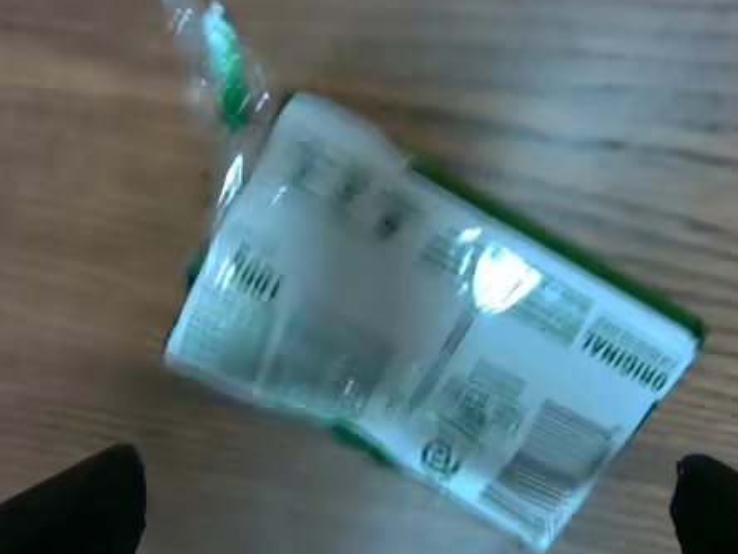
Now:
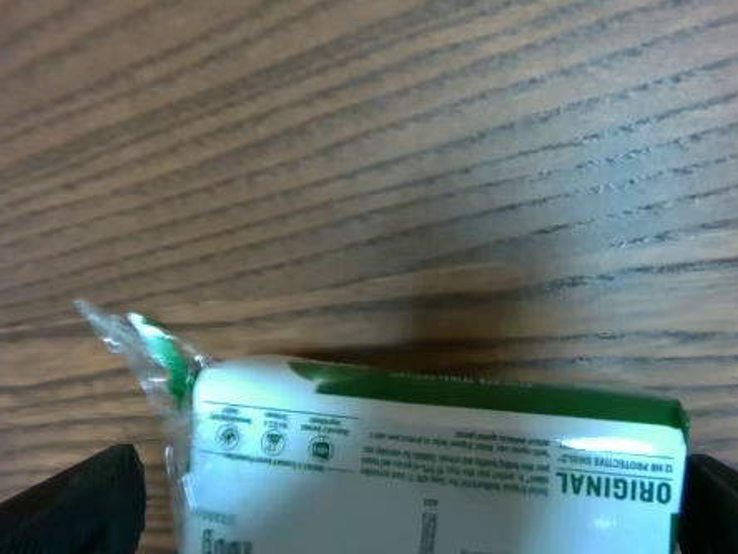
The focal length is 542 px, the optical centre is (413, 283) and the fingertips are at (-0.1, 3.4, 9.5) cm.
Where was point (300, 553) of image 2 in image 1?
[330, 303]
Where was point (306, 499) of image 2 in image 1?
[356, 261]
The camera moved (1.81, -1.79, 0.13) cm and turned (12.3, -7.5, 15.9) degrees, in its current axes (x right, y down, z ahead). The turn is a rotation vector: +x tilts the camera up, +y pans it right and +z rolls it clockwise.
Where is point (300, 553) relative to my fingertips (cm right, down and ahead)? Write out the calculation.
Match in image 1: (330, 303)
Lens distortion: small
Without the rotation = (330, 303) rotated by (-12.3, 7.5, -15.9) degrees = (425, 433)
Parallax in x = 425 − 300 = 125 px
Pixels from centre = 425 − 413 = 12 px
Depth = (focal length × move right − pixels from centre × move ahead) ÷ parallax = (542 × 1.81 − 12 × 0.13) ÷ 125 = (981.02 − 1.56) ÷ 125 = 979.46 ÷ 125 = 7.8 cm
Right of the camera = (x − centre x) × depth ÷ focal length = (300 − 413) × 7.8 ÷ 542 = -1.6 cm
Down from the camera = (y − centre y) × depth ÷ focal length = (553 − 283) × 7.8 ÷ 542 = 3.9 cm
From the fingertips = (right, down, depth) − fingertips = (-1.6, 3.9, 7.8) − (-0.1, 3.4, 9.5) = (-1.5, 0.5, -1.7) cm
Between the fingers? yes
